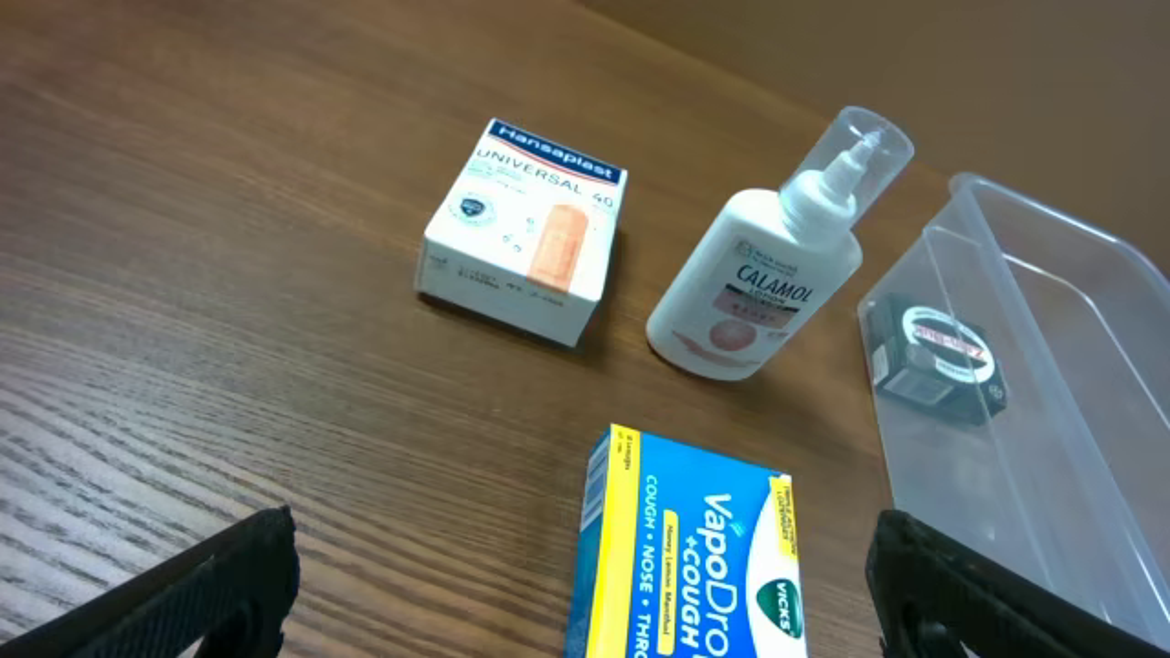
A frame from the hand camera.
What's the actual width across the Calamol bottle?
about 0.059 meters
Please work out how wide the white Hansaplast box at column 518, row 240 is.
about 0.079 meters
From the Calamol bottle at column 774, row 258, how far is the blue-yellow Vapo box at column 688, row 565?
about 0.122 meters
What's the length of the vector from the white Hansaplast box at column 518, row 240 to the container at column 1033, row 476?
about 0.223 meters
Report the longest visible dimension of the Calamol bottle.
about 0.140 meters
